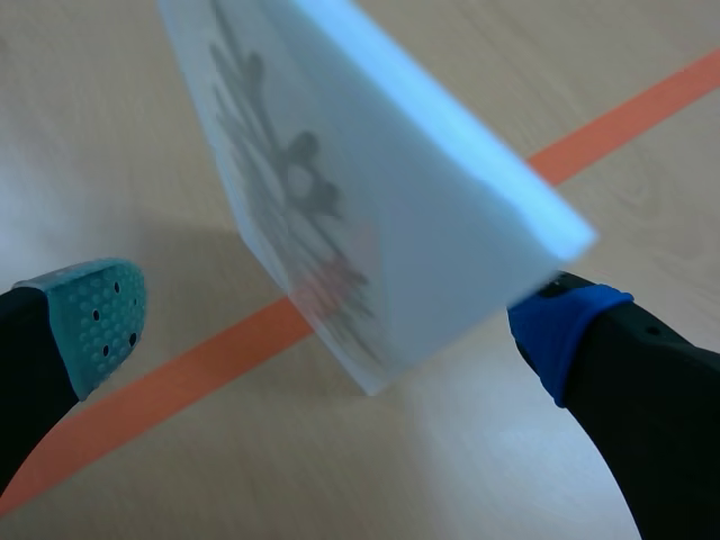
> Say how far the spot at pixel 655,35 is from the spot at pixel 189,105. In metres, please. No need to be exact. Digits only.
0.27
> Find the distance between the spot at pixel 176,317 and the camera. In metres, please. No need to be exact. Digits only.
0.18
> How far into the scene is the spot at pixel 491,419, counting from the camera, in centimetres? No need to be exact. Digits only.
18
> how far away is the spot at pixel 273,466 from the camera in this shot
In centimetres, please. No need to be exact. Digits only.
17
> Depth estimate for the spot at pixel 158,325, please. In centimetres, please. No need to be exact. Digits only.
18
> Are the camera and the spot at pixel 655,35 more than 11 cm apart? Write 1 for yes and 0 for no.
1
